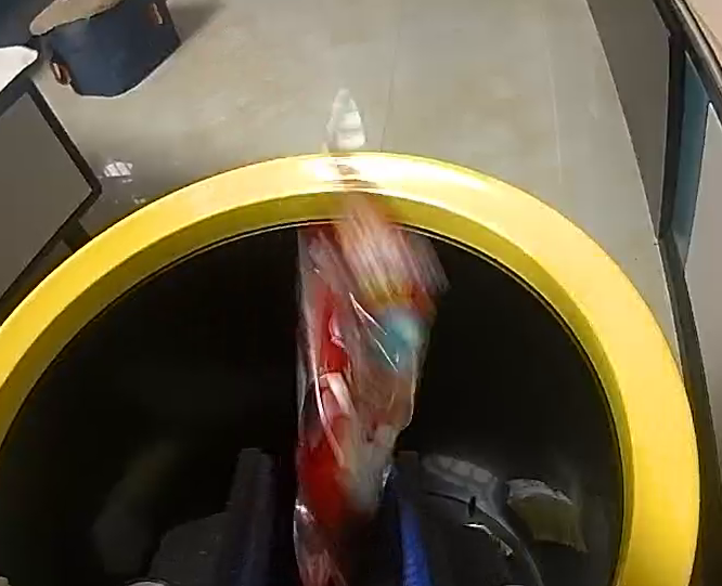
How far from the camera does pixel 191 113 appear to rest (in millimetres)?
1324

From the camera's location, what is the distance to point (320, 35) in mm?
1393

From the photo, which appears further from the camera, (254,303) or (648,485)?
(254,303)

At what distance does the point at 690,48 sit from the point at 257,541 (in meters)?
0.48

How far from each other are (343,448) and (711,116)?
0.43 m

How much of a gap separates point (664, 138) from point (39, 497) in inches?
22.36

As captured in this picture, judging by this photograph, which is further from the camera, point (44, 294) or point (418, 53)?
point (418, 53)

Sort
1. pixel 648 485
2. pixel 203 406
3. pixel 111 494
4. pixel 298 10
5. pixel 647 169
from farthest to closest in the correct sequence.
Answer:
pixel 298 10
pixel 647 169
pixel 203 406
pixel 111 494
pixel 648 485

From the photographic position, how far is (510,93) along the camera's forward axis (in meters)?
1.10

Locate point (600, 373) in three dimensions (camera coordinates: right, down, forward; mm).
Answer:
(73, 24, 192)

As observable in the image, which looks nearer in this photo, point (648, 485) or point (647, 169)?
point (648, 485)

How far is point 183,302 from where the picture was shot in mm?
288

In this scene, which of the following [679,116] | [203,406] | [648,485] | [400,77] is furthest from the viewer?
[400,77]

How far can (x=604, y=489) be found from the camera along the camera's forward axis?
197 mm

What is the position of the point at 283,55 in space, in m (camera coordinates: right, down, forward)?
(-0.164, -0.517, 1.379)

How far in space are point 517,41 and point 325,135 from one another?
1.396ft

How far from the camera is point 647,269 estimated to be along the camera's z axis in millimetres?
810

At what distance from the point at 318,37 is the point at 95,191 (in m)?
0.68

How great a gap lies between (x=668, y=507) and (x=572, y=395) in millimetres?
74

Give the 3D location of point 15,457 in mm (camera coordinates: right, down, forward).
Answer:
(-142, 68, 243)

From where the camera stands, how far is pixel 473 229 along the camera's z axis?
23.3 centimetres

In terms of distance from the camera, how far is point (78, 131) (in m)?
1.41

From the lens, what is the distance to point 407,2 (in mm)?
1398
